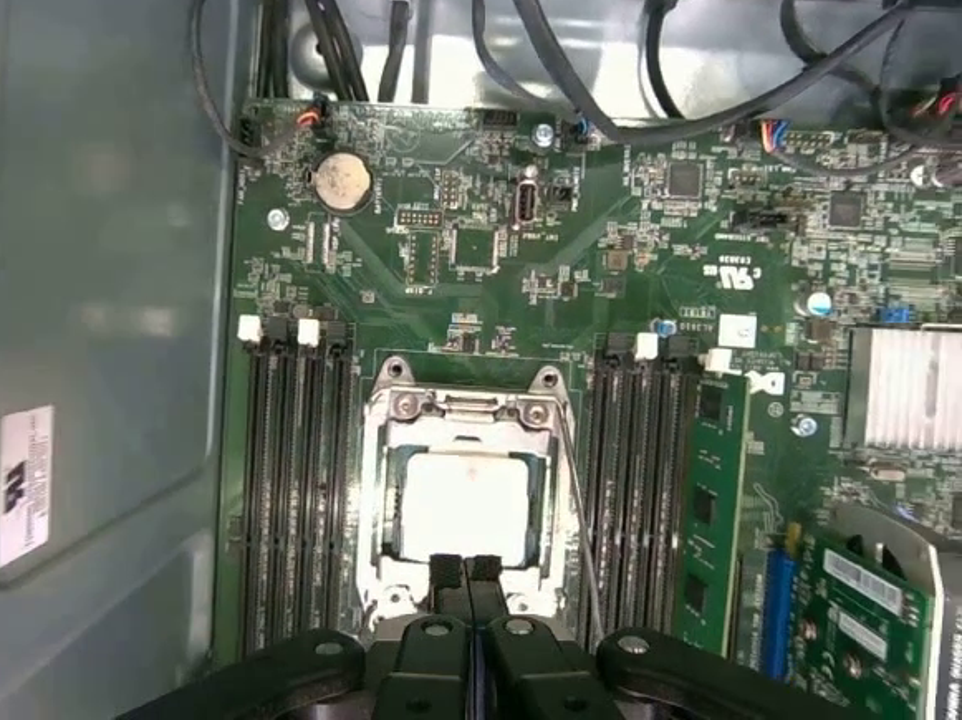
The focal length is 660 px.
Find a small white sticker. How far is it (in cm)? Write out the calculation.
Location: (25, 446)
Opposite edges: (21, 554), (27, 410)
Size in the image = sqrt((27 - 21)**2 + (554 - 410)**2) = 144 px
Physical size ~ 3.0 cm
Depth = focal length * physical size / size in the image = 660 * 3.0 / 144 = 13.8 cm
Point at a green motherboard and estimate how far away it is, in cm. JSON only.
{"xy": [471, 252], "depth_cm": 23.8}
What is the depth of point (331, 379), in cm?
23.9
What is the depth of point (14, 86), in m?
0.119
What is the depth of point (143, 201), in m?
0.176
